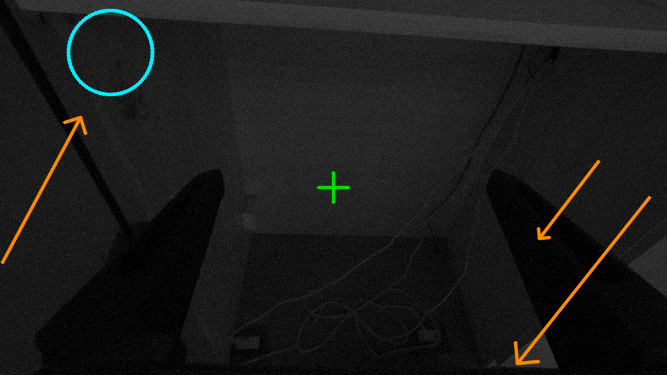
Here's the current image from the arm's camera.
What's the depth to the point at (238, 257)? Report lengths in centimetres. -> 107.6 centimetres.
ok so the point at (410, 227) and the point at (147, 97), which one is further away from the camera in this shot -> The point at (410, 227).
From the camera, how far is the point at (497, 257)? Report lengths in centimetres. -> 98.7 centimetres.
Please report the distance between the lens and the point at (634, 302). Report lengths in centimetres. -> 7.8 centimetres.
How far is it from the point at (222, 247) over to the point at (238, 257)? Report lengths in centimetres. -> 19.9 centimetres.
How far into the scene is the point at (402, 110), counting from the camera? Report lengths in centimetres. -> 92.9 centimetres.
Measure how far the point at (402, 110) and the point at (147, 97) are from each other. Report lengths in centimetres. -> 63.6 centimetres.
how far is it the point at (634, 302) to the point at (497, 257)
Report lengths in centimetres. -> 99.8 centimetres.
